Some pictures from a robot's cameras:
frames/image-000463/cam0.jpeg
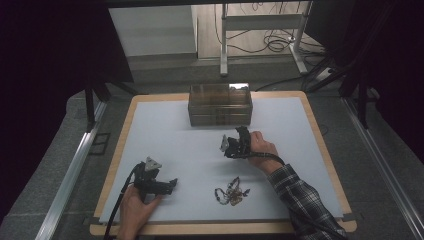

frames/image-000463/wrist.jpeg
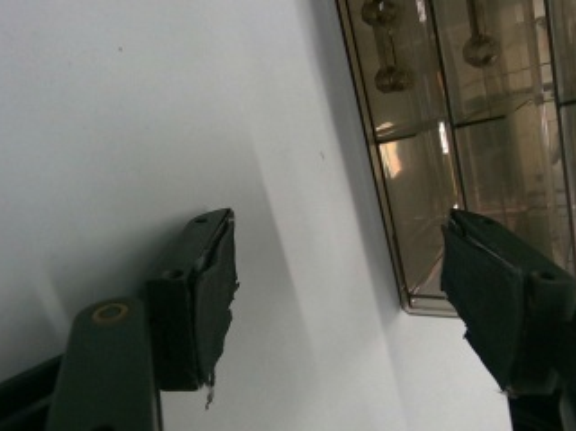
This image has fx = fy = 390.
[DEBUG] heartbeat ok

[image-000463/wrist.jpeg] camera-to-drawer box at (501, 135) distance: 13.4 cm
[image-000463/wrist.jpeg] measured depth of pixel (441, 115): 14.4 cm
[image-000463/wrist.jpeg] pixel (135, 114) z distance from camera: 9.2 cm
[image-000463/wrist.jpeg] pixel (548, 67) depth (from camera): 12.0 cm
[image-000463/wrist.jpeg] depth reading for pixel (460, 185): 14.8 cm
